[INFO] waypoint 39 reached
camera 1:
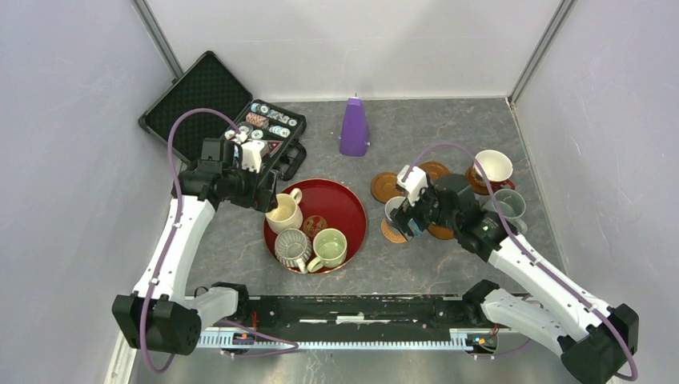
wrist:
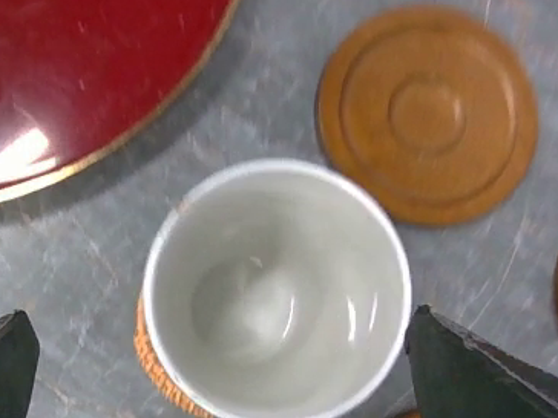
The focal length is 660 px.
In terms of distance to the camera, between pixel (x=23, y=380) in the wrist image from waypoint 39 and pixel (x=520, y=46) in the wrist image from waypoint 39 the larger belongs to pixel (x=520, y=46) in the wrist image from waypoint 39.
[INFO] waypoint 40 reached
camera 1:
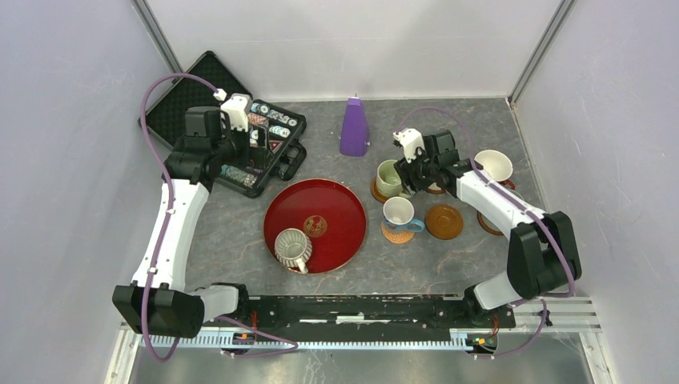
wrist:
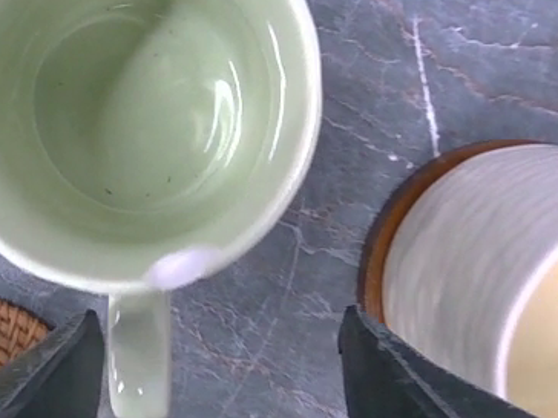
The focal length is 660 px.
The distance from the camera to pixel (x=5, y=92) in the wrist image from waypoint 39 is 30.2 centimetres.
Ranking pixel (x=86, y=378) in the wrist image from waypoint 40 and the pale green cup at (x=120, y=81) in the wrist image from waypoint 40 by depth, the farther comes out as the pale green cup at (x=120, y=81) in the wrist image from waypoint 40.
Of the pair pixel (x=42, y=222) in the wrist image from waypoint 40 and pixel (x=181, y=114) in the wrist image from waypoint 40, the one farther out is pixel (x=181, y=114) in the wrist image from waypoint 40.
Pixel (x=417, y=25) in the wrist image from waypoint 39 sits 33.6 centimetres from the camera.
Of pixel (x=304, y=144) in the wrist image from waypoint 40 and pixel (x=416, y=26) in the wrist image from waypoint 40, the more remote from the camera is pixel (x=416, y=26) in the wrist image from waypoint 40.
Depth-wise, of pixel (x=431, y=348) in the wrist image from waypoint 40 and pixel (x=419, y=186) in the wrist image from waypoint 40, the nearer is pixel (x=431, y=348) in the wrist image from waypoint 40.
